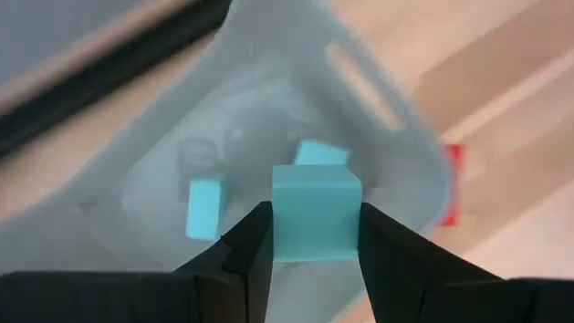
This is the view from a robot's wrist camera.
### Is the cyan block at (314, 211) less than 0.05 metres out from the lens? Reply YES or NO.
NO

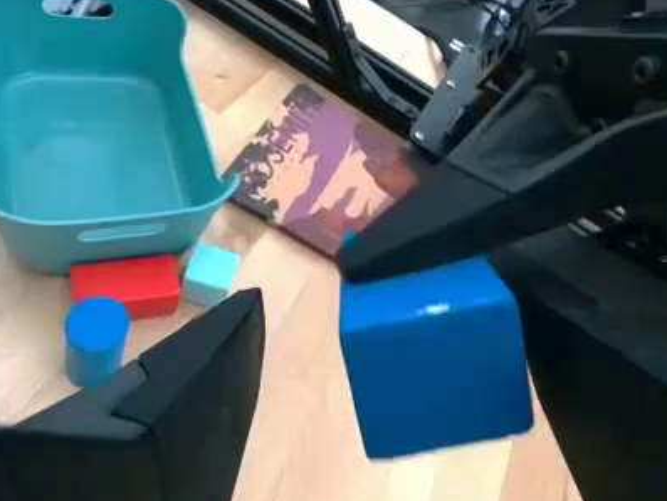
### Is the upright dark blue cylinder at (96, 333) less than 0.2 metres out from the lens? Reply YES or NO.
NO

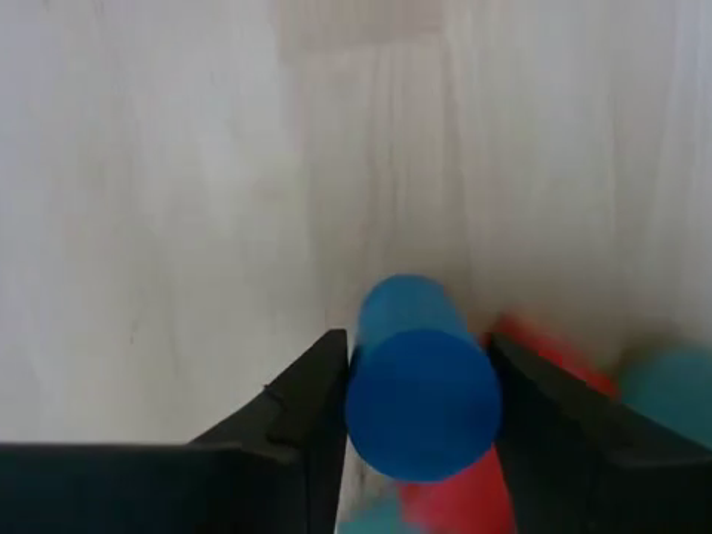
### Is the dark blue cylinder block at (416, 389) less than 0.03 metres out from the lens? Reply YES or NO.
NO

